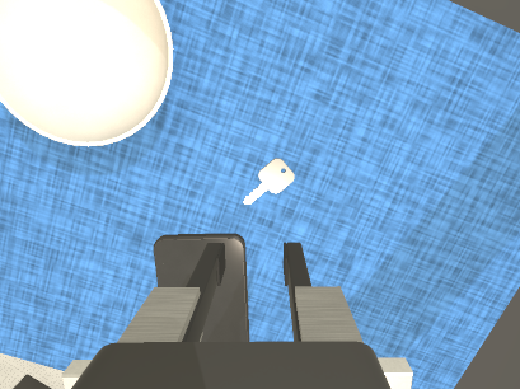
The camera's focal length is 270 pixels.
Before grasping the key @ [271, 179], should you move the gripper right? yes
Check the distance from my fingertips to the bowl @ [73, 40]. No need to be exact. The gap is 197 millimetres.
From the gripper's perspective, how far above or below its aim is the key @ [271, 179]? No need to be exact. Approximately 34 millimetres up.
How far forward, along the gripper's axis, is the key @ [271, 179] from the tips of the jaws? No need to be exact. That'd be 58 millimetres.
